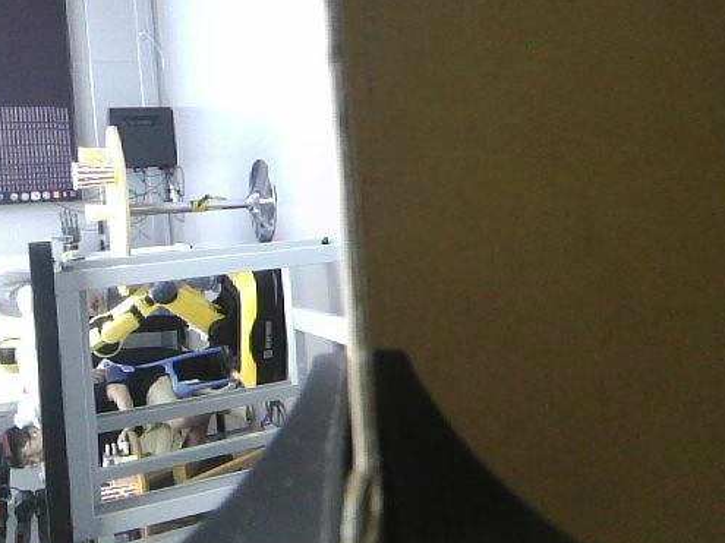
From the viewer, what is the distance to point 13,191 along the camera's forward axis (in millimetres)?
5043

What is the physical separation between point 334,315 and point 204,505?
3.468ft

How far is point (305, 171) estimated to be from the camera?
120.56 inches

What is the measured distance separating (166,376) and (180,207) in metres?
0.849

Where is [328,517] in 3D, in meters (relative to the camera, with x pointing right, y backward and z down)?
(-0.003, -0.075, 0.024)

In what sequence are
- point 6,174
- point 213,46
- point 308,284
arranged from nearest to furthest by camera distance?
point 308,284 → point 213,46 → point 6,174

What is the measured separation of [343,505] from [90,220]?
365.7 centimetres

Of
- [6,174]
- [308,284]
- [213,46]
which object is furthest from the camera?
[6,174]

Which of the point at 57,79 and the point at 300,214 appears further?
the point at 57,79

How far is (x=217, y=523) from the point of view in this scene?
7.4 cm

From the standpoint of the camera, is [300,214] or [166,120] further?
[166,120]

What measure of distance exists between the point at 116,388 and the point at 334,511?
3.804m

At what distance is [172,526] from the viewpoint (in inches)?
75.18

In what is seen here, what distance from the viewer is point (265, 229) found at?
3.539m

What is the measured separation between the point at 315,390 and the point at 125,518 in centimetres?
179.3

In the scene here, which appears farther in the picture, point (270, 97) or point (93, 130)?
point (93, 130)

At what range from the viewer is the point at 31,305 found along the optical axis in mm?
1530

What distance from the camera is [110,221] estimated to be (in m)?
3.114

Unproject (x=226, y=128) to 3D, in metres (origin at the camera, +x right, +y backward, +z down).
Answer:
(-0.772, -4.050, -0.815)

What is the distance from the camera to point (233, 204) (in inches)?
143.22

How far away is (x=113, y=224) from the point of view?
3068mm

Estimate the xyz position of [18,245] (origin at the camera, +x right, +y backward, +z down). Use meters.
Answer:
(-2.404, -5.072, -0.188)

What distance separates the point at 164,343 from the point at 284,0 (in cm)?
193.6
